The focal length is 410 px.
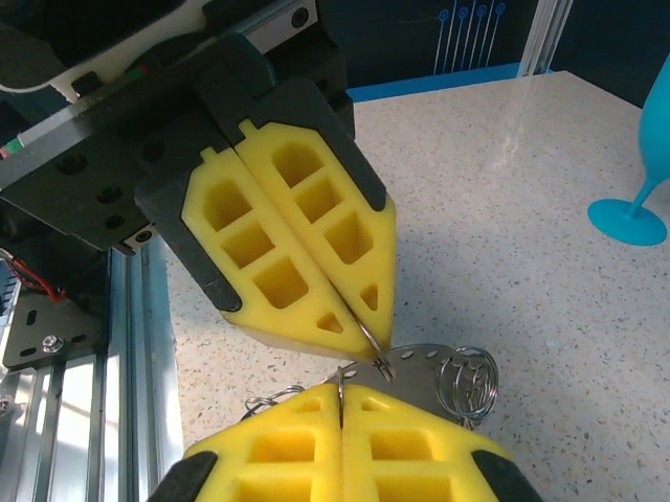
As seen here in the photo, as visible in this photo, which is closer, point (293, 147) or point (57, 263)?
point (293, 147)

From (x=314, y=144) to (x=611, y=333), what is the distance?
336 millimetres

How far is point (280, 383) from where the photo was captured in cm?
29.8

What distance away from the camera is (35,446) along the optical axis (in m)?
0.27

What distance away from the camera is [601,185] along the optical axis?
0.47 metres

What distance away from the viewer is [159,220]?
95 mm

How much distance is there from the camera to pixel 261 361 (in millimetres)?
311

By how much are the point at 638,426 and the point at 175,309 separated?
1.167 feet

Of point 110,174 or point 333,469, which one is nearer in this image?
point 333,469

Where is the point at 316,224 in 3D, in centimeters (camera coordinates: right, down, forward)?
(-0.5, -0.7, 10.0)

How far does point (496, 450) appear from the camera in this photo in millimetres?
64

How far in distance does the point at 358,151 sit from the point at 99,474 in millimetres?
272

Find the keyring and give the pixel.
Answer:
[267, 400]

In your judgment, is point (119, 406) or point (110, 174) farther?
point (119, 406)

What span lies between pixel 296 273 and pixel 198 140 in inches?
1.61

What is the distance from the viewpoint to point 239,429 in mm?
71

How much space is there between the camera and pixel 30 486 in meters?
0.25

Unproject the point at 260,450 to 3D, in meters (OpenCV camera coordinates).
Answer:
(-0.013, 0.033, 0.070)
